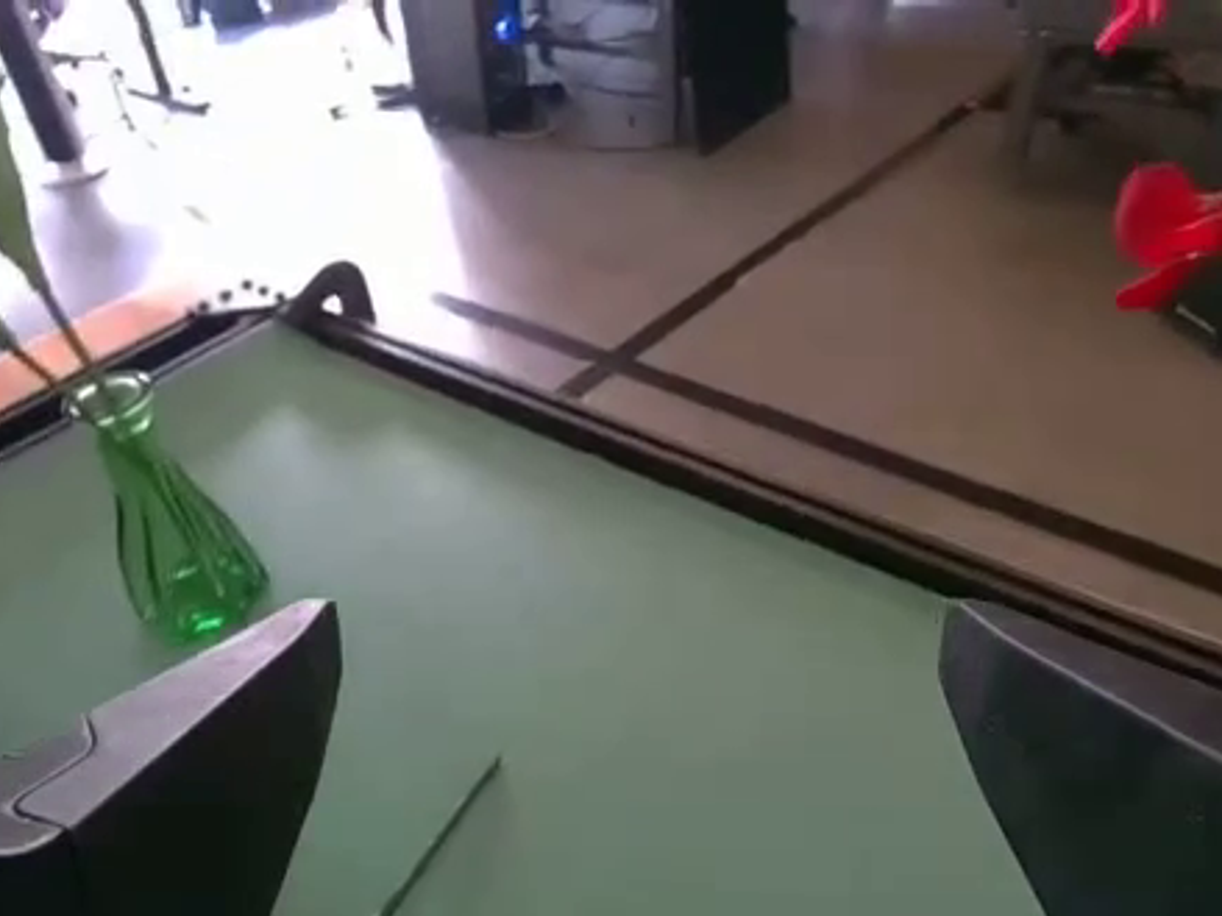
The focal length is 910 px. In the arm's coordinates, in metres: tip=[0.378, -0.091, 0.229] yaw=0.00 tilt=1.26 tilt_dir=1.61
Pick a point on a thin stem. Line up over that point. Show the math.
Thin stem: pixel (405, 878)
Spot straight below the gripper: below the image
Error right in the image ~ -0.103 m
Error up in the image ~ 0.103 m
Image right, in the arm's axes = (cos(yaw), sin(yaw)) = (cos(0.00), sin(0.00)) = (1.000, 0.000)
Image up, in the arm's axes = (-sin(yaw), cos(yaw)) = (0.000, 1.000)
Move = error right * image right + error up * image up = -0.103 * (1.000, 0.000) + 0.103 * (0.000, 1.000) = (-0.103, 0.103) m
Target = tip + move = (0.378, -0.091) + (-0.103, 0.103) = (0.275, 0.012) m
Length of the move = sqrt((-0.103)**2 + 0.103**2) = 0.146 m
Lined up already (within 0.02 m)? 0.146 >= 0.02, so no
